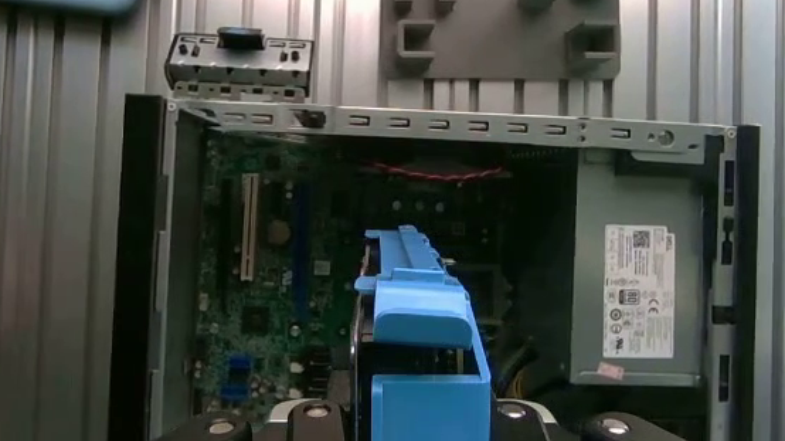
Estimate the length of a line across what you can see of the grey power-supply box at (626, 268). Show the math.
Actual size ≈ 11.1 cm
Edge pixels: (528, 262), (703, 273)
Size in the image = √((703 − 528)² + (273 − 262)²) = 175 px
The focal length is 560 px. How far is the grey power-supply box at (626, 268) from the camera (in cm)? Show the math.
Distance from the camera = focal length × actual size / size in the image = 560 × 11.1 / 175 = 35.5 cm
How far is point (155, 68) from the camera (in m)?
0.48
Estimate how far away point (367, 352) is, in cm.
11.7
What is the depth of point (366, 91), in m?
0.49
